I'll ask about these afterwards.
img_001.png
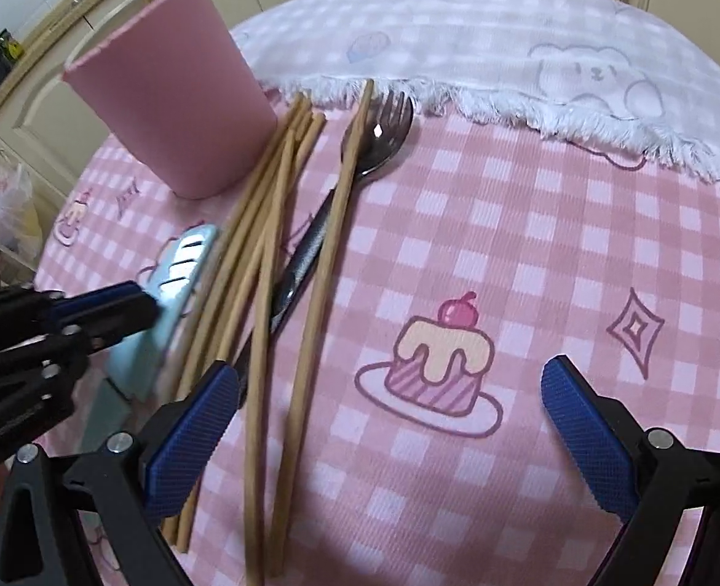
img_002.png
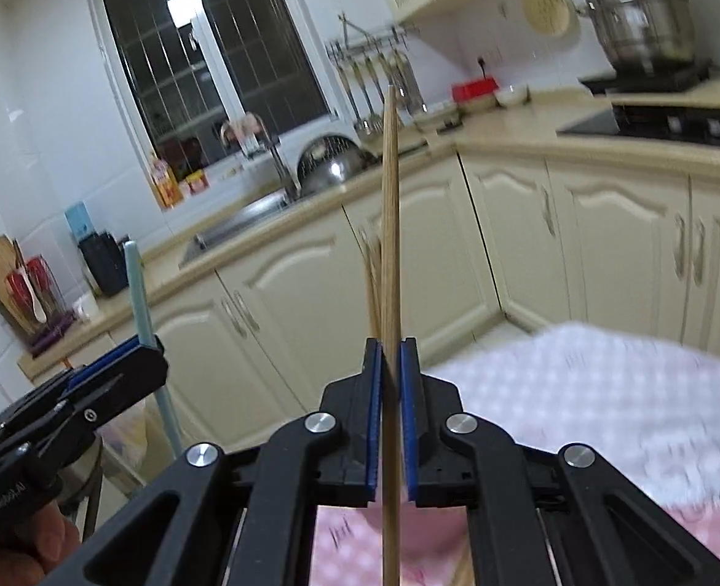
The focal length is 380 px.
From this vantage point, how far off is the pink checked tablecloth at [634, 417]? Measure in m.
0.265
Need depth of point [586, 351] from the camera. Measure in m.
0.355
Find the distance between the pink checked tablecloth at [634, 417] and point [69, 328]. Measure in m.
1.568
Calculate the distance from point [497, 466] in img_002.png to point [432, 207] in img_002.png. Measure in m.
1.200
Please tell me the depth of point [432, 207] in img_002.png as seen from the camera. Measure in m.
1.206
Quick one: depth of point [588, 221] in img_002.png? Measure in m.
0.779
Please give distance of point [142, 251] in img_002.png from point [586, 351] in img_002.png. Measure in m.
1.631
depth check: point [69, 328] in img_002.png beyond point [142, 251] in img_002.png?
no
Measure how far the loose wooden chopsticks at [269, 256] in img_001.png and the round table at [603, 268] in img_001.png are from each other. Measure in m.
0.139
